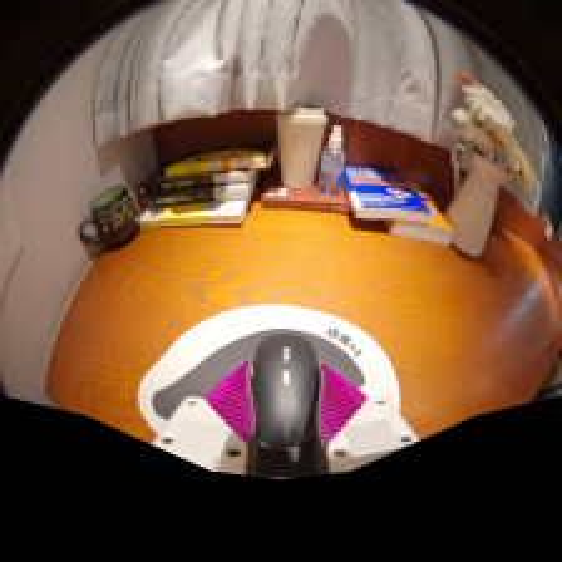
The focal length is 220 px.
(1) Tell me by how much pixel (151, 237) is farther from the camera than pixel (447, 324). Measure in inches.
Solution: Looks like 4.5 in.
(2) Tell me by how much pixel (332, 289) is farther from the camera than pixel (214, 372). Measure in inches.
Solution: Looks like 2.9 in.
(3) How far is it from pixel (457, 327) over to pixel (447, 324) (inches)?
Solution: My estimate is 0.9 in.
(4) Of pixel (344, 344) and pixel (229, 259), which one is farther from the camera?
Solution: pixel (229, 259)
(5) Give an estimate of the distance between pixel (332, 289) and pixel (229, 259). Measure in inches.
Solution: 5.8 in or so.
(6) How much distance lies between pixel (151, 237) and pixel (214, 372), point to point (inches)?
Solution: I'd say 11.2 in.
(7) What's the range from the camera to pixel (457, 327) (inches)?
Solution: About 8.9 in.
